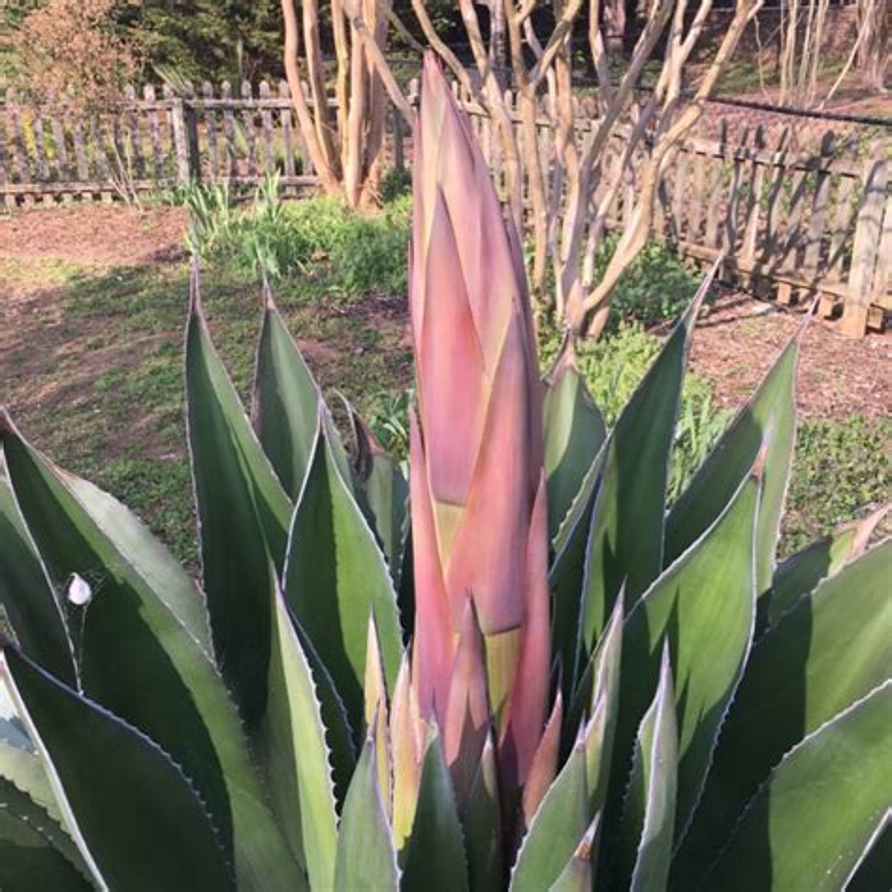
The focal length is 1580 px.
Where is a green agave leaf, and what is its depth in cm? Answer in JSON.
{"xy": [232, 520], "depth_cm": 258.5}
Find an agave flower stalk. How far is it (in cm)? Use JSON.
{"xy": [473, 454], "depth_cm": 218.5}
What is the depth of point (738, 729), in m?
2.518
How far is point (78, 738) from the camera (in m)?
2.301
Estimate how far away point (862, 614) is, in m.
2.462
